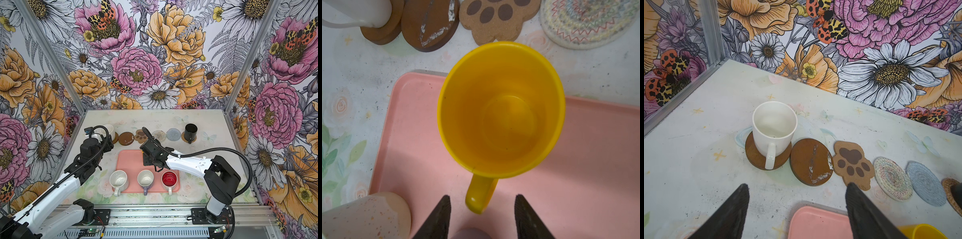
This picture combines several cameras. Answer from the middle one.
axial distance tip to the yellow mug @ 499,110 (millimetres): 103
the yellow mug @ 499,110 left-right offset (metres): 0.025 to the right
